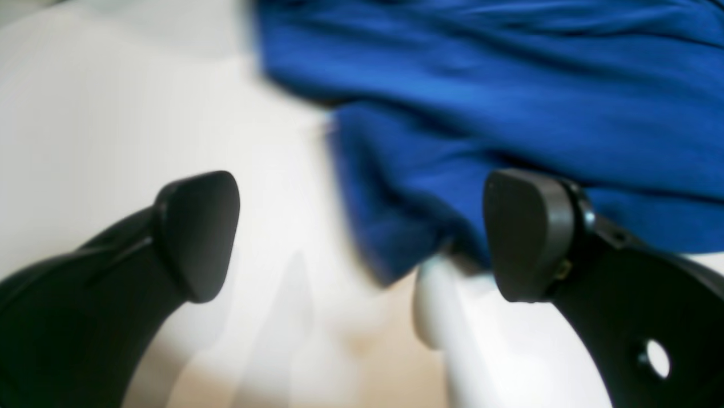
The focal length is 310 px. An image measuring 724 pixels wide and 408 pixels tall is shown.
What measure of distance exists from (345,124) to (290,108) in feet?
0.12

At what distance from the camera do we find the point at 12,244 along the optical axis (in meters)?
0.16

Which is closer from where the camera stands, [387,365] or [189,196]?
[189,196]

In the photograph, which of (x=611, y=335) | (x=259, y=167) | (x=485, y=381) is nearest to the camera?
(x=611, y=335)

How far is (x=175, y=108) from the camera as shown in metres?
0.20

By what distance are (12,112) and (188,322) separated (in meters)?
0.19

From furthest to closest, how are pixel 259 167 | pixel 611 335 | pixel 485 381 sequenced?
pixel 259 167
pixel 485 381
pixel 611 335

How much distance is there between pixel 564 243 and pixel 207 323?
5.54 inches

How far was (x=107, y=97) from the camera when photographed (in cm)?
20.1

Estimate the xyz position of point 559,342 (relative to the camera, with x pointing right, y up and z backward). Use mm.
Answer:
(84, -59, -129)

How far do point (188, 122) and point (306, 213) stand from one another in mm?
98

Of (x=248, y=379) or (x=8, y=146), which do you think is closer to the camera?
(x=248, y=379)

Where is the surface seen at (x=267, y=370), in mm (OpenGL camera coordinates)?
(-39, -69, -128)

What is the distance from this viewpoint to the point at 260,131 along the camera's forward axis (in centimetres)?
18.5

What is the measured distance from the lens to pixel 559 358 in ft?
0.41

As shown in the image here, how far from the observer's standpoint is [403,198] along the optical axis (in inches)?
6.29

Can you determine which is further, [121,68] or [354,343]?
[121,68]

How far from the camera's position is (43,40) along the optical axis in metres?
0.23

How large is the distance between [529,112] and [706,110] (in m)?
0.10

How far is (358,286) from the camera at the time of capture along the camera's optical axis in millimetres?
144

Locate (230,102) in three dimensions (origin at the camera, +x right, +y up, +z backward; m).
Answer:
(-0.082, 0.064, -0.196)

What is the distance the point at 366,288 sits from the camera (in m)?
0.14
